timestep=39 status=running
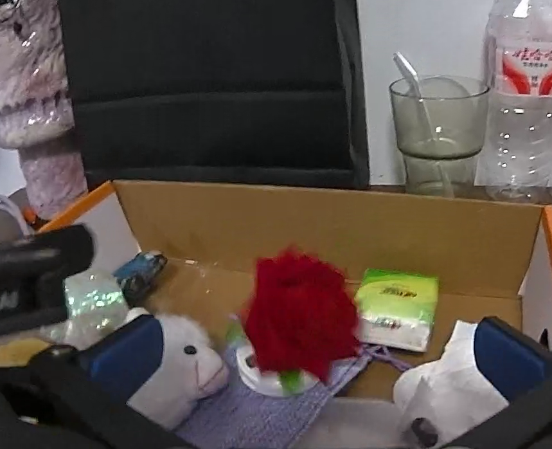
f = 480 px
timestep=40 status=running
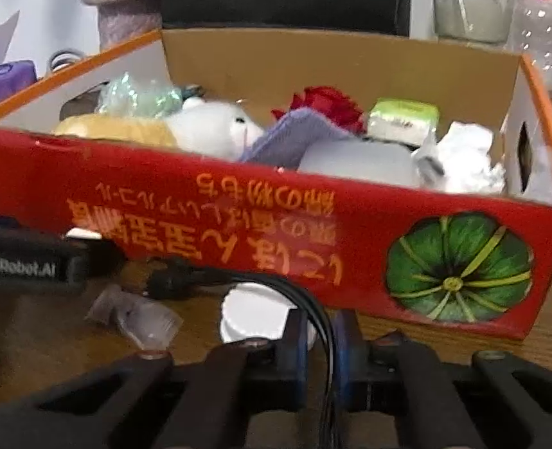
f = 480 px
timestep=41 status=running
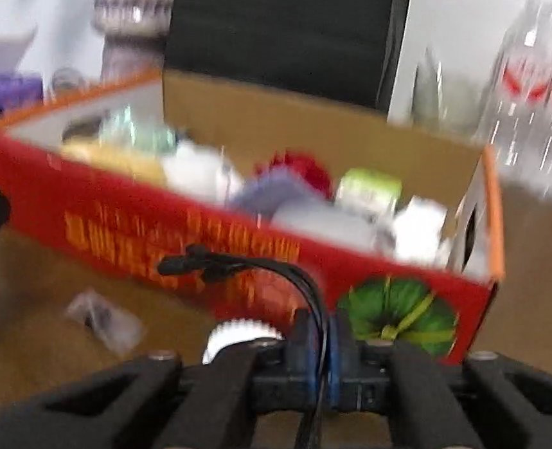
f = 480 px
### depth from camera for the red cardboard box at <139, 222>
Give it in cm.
25 centimeters

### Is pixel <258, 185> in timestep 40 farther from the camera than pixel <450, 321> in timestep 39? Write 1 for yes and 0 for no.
0

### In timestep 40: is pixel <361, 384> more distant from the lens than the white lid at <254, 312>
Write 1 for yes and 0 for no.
0

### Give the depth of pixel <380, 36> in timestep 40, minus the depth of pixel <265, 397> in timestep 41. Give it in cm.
26 centimeters

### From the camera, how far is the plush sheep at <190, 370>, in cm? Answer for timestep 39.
23 centimeters

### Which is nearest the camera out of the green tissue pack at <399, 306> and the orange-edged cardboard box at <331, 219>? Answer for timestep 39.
the green tissue pack

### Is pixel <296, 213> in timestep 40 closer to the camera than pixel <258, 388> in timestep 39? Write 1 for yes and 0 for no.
1

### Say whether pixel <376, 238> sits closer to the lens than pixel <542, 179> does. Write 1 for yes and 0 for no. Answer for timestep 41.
1

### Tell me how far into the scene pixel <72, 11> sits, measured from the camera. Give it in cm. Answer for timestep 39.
37 centimeters

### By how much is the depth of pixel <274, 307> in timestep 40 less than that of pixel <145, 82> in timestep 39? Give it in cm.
19 centimeters

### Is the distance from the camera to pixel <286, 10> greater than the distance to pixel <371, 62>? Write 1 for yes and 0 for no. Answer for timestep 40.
1

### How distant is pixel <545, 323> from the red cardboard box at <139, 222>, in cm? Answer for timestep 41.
27 centimeters

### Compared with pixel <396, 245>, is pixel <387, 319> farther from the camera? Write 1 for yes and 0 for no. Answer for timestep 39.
0

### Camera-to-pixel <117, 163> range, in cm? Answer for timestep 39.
43 centimeters

